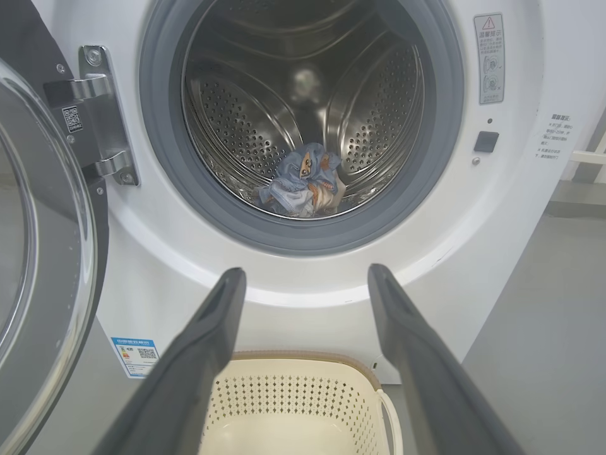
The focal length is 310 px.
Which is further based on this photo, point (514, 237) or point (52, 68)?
point (514, 237)

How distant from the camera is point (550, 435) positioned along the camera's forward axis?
0.48 metres

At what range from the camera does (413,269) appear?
1.308ft

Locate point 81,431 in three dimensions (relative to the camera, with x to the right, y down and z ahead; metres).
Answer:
(-0.341, 0.314, 0.473)

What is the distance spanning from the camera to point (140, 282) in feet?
1.33

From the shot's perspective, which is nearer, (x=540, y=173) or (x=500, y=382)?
(x=540, y=173)

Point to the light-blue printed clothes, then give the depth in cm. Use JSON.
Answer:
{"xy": [306, 184], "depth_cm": 47.8}

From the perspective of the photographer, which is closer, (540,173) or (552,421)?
(540,173)

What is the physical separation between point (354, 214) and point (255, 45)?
1.205 ft

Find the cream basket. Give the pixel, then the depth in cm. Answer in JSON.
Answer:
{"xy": [297, 405], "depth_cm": 49.4}

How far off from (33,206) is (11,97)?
77 mm

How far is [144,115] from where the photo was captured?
302 millimetres

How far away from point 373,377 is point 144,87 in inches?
17.33

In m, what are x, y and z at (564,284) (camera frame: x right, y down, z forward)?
(0.725, 0.160, 0.810)

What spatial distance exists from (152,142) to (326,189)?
0.883 feet

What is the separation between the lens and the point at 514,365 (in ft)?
1.93

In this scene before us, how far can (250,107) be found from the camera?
0.58 meters

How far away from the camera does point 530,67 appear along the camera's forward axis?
0.883ft

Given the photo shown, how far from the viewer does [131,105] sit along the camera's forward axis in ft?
0.97
